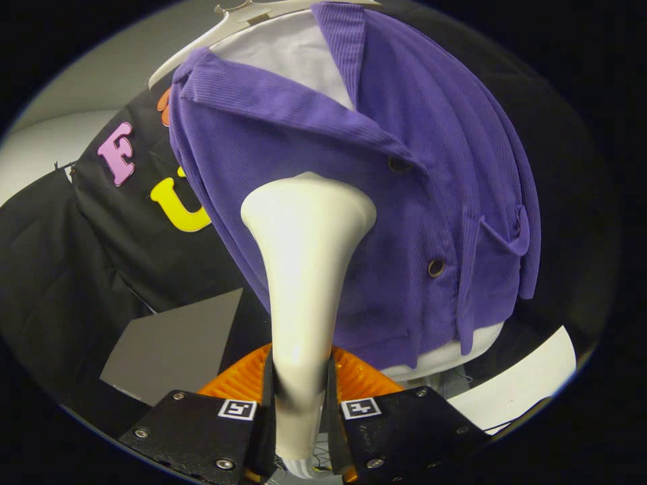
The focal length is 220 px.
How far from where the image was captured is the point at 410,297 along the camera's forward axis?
0.754 ft

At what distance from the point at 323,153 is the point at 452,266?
182 millimetres

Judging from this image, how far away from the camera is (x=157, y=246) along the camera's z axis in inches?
30.64

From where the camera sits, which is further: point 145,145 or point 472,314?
point 145,145

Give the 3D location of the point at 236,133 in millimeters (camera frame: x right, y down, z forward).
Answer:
(-80, -122, 176)

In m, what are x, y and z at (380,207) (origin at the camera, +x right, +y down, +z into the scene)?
(0.054, -0.038, 0.200)

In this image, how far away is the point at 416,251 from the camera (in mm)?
205

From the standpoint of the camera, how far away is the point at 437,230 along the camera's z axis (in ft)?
0.638

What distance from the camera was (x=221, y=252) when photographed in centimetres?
84.7

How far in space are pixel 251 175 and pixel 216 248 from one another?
2.461 feet

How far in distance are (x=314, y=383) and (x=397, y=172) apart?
189 mm

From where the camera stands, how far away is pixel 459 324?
0.728 ft

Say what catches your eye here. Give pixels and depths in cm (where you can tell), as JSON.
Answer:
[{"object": "light hanger", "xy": [210, 40]}, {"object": "purple jacket", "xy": [393, 215], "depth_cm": 20.1}, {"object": "white form", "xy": [291, 54]}, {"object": "garment steamer", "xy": [301, 283], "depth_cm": 11.1}]

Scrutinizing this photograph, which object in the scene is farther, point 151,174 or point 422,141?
point 151,174

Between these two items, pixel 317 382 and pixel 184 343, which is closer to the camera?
pixel 317 382

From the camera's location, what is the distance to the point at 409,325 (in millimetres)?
247

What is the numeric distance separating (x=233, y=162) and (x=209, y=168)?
2.8 centimetres

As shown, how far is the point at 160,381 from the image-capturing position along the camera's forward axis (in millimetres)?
221
